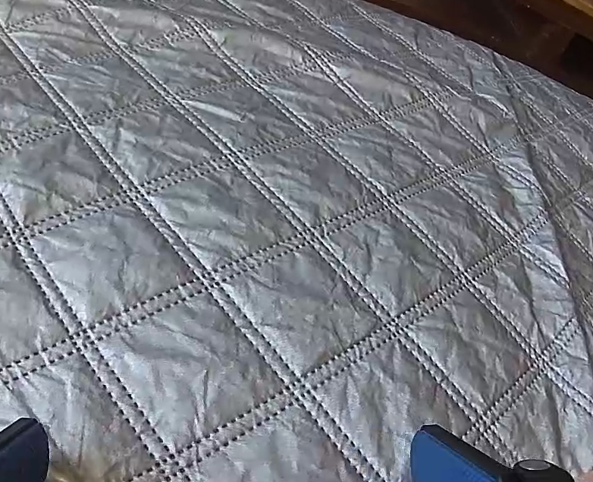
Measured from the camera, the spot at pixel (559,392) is 205 millimetres away.
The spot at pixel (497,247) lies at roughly 253 millimetres from the camera.
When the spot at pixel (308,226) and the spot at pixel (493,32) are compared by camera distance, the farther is the spot at pixel (493,32).
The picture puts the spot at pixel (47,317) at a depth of 162 millimetres.
